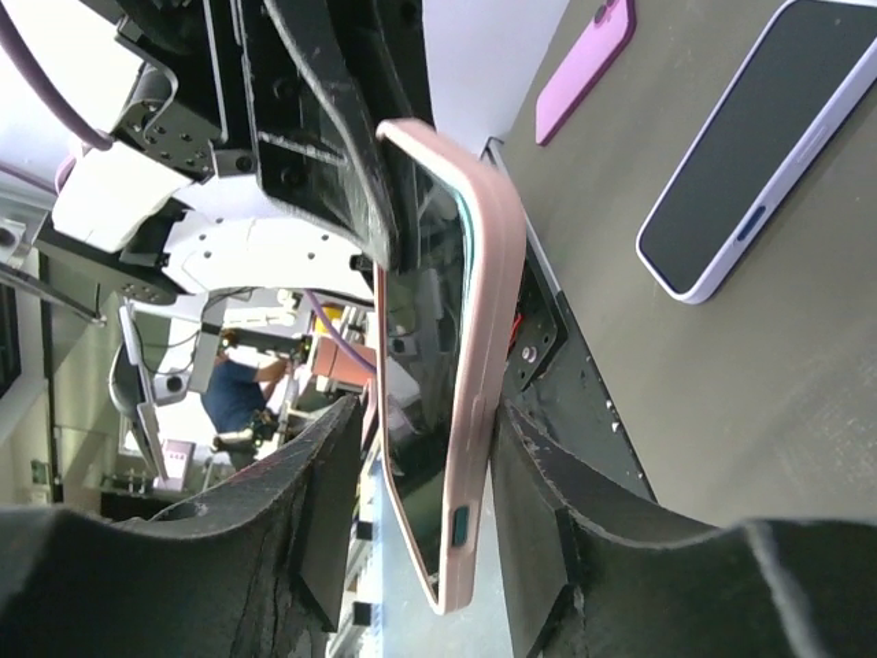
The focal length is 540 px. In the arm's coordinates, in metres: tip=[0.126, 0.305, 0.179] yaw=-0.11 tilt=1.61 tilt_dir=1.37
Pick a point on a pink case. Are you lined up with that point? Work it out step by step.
Pink case: at (488, 192)
Spot straight below the gripper: (433, 408)
Error right in the picture: about 0.065 m
Error up in the picture: about 0.003 m
Picture right, in the arm's axes = (cos(yaw), sin(yaw)) = (cos(-0.11), sin(-0.11)) = (0.994, -0.110)
Picture up, in the arm's axes = (-sin(yaw), cos(yaw)) = (0.110, 0.994)
Move = error right * picture right + error up * picture up = 0.065 * (0.994, -0.110) + 0.003 * (0.110, 0.994) = (0.065, -0.004) m
New position = tip + move = (0.126, 0.305) + (0.065, -0.004) = (0.191, 0.301) m
Distance to move = sqrt(0.065^2 + (-0.004)^2) = 0.065 m
Lined up (within 0.02 m)? 0.065 >= 0.02, so no
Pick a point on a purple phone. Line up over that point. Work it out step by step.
Purple phone: at (607, 33)
Spot straight below the gripper: (433, 408)
Error right in the picture: about 0.042 m
Error up in the picture: about 0.410 m
Picture right, in the arm's axes = (cos(yaw), sin(yaw)) = (cos(-0.11), sin(-0.11)) = (0.994, -0.110)
Picture up, in the arm's axes = (-sin(yaw), cos(yaw)) = (0.110, 0.994)
Move = error right * picture right + error up * picture up = 0.042 * (0.994, -0.110) + 0.410 * (0.110, 0.994) = (0.087, 0.403) m
New position = tip + move = (0.126, 0.305) + (0.087, 0.403) = (0.213, 0.708) m
Distance to move = sqrt(0.087^2 + 0.403^2) = 0.412 m
Lined up to begin with (within 0.02 m)? 0.412 >= 0.02, so no
